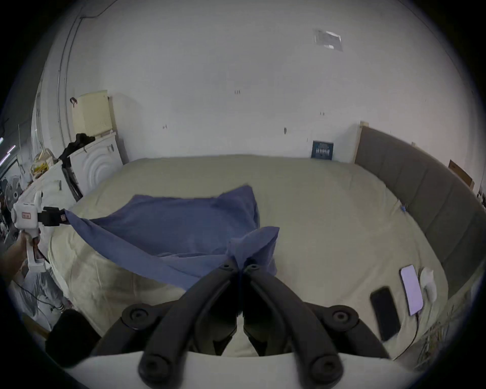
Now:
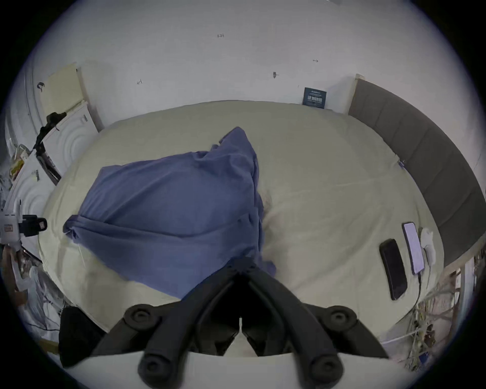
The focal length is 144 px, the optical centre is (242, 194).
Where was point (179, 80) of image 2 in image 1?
[200, 131]
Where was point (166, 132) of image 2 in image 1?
[186, 182]
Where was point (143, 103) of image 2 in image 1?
[166, 147]
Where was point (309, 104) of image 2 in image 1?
[317, 156]
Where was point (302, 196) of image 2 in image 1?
[298, 252]
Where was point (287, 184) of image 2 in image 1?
[286, 241]
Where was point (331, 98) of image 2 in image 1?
[338, 149]
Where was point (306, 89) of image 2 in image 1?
[314, 142]
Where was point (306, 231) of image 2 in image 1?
[298, 282]
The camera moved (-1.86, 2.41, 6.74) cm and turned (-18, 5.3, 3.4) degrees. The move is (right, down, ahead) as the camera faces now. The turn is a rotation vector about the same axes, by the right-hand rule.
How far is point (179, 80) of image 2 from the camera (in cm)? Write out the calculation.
In image 1: (200, 131)
Lens distortion: too large to triangulate
Depth ≈ 72.1 cm
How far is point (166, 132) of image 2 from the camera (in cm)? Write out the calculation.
In image 1: (186, 182)
Lens distortion: too large to triangulate
Depth ≈ 53.3 cm
